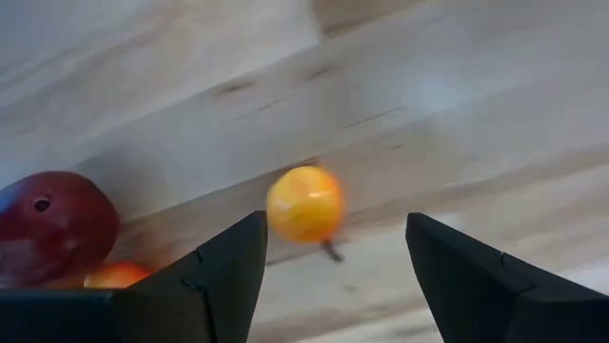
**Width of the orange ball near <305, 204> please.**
I'd put it at 3.1cm.

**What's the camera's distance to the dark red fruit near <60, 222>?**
Roughly 11.8cm from the viewpoint.

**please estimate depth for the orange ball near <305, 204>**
Roughly 12.1cm.

